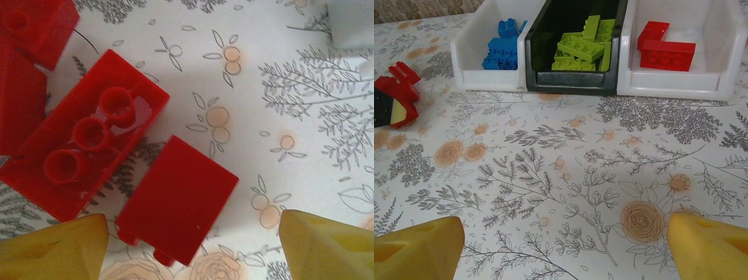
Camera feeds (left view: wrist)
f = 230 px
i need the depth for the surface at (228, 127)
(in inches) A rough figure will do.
roughly 5 in
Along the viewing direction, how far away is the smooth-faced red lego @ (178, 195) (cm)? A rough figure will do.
roughly 8 cm
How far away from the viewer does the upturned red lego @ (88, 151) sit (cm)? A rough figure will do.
roughly 8 cm
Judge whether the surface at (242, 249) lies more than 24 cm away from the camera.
no
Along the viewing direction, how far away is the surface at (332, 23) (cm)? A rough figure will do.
roughly 14 cm
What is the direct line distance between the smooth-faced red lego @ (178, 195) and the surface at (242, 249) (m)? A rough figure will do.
roughly 0.06 m
